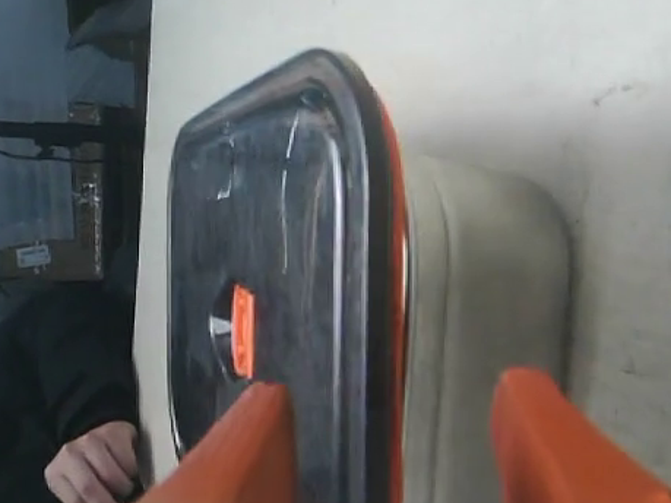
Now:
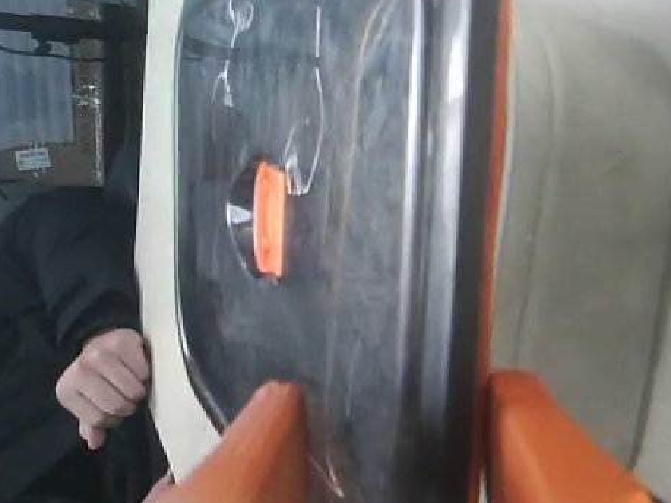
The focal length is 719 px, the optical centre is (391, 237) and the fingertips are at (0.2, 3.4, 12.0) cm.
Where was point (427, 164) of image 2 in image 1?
[347, 300]
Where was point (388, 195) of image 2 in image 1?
[322, 321]
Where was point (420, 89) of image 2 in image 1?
[341, 243]
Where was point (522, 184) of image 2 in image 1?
[427, 307]
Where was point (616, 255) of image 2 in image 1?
[516, 354]
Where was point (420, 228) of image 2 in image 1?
[344, 347]
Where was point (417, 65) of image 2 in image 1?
[338, 225]
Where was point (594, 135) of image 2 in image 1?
[487, 258]
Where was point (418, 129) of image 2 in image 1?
[341, 273]
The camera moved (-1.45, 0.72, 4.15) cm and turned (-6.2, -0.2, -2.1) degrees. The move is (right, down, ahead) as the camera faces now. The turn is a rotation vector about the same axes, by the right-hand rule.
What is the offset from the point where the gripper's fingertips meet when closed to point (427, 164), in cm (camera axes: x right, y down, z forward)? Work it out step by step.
Match in image 1: (347, 300)
Lens distortion: small
Corrected for the turn = (347, 300) rotated by (6.2, 0.2, 2.1) degrees = (349, 220)
Shift in x = 349 - 427 = -78 px
Pixels from centre = 349 - 391 = -42 px
Depth = (focal length * move right - pixels from centre * move ahead) / shift = (719 * (-1.45) - (-42) * 4.15) / (-78) = (-1042.55 - (-174.3)) / (-78) = -868.25 / (-78) = 11.1 cm
Right of the camera = (x - centre x) * depth / focal length = (427 - 391) * 11.1 / 719 = 0.6 cm
Down from the camera = (y - centre y) * depth / focal length = (164 - 237) * 11.1 / 719 = -1.1 cm
From the fingertips = (right, down, depth) - fingertips = (0.6, -1.1, 11.1) - (0.2, 3.4, 12.0) = (0.4, -4.5, -0.9) cm
Between the fingers? no
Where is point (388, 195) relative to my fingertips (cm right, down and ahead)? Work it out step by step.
Match in image 1: (322, 321)
Lens distortion: small
Corrected for the turn = (322, 321) rotated by (6.2, 0.2, 2.1) degrees = (323, 240)
Shift in x = 323 - 388 = -65 px
Pixels from centre = 323 - 391 = -68 px
Depth = (focal length * move right - pixels from centre * move ahead) / shift = (719 * (-1.45) - (-68) * 4.15) / (-65) = (-1042.55 - (-282.2)) / (-65) = -760.35 / (-65) = 11.7 cm
Right of the camera = (x - centre x) * depth / focal length = (388 - 391) * 11.7 / 719 = 0.0 cm
Down from the camera = (y - centre y) * depth / focal length = (195 - 237) * 11.7 / 719 = -0.7 cm
From the fingertips = (right, down, depth) - fingertips = (0.0, -0.7, 11.7) - (0.2, 3.4, 12.0) = (-0.2, -4.1, -0.3) cm
Between the fingers? no
